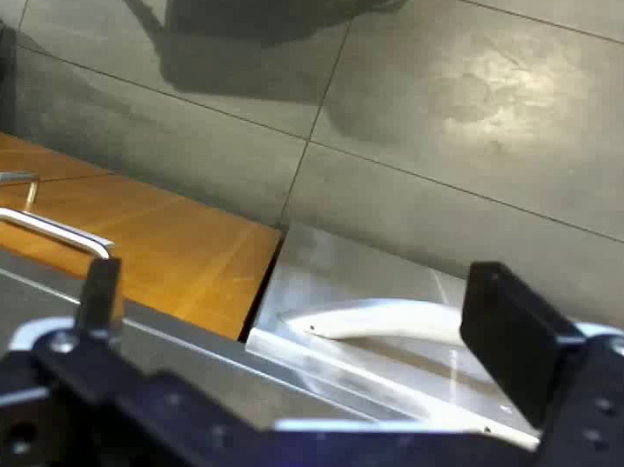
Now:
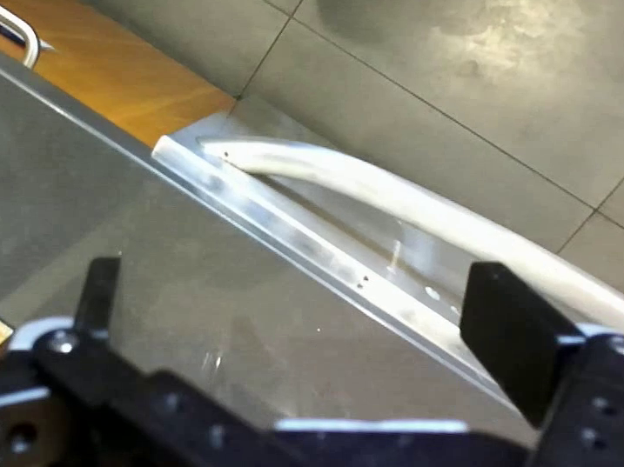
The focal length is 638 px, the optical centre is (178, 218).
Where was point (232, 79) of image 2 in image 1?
[268, 209]
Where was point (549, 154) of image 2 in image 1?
[599, 212]
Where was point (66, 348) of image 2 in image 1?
on the gripper
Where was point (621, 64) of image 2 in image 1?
out of view
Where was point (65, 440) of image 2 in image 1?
on the gripper
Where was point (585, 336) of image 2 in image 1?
on the gripper
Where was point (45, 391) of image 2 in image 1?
on the gripper
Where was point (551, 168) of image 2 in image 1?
[606, 225]
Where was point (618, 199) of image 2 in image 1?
out of view
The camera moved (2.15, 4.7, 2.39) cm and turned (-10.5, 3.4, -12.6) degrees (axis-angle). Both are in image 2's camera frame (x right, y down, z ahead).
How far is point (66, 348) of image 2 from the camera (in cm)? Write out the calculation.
Match in image 1: it moves with the camera, so can't triangulate
Depth ≈ 11.3 cm
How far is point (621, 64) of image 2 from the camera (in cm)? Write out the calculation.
Match in image 1: out of view, so can't triangulate
Depth ≈ 103.6 cm
